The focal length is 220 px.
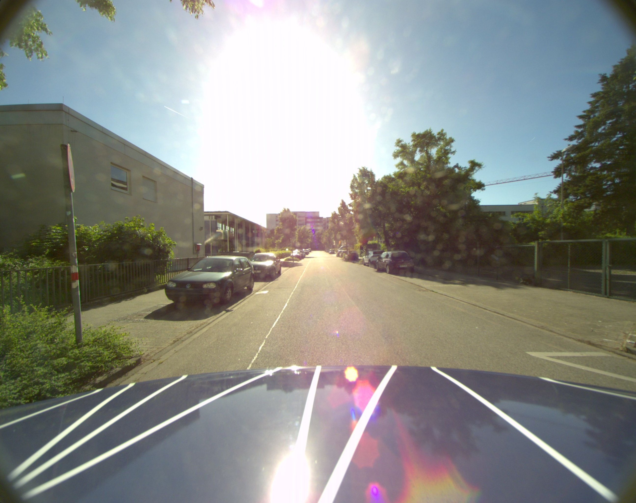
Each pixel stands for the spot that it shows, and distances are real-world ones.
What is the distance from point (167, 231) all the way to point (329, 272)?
41.9 ft

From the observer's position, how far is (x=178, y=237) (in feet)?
60.8

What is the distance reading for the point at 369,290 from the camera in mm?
9861

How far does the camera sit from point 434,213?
1956cm

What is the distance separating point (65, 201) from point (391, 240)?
1025 inches

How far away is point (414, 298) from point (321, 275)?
7633 mm

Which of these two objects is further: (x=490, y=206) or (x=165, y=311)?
(x=490, y=206)

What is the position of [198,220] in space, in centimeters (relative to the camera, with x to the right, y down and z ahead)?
(-1171, -327, 2167)

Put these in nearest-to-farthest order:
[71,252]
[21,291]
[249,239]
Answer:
[21,291], [71,252], [249,239]

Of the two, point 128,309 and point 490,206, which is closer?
point 128,309

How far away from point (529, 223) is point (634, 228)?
35.9 feet

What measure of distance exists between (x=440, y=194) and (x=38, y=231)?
23754 millimetres

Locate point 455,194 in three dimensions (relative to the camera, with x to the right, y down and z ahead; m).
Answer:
(10.72, -4.72, 17.64)

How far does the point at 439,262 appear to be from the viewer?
1931 cm

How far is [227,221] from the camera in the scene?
40264 mm

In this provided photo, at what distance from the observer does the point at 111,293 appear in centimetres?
723

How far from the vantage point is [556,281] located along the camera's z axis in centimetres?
1173

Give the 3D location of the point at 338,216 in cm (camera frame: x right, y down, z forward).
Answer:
(321, -628, 3785)

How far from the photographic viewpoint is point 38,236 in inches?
401

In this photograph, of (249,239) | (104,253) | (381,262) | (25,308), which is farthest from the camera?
(249,239)

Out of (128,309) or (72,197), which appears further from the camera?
(72,197)

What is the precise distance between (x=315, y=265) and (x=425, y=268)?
10646mm

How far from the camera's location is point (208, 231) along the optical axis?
3218cm
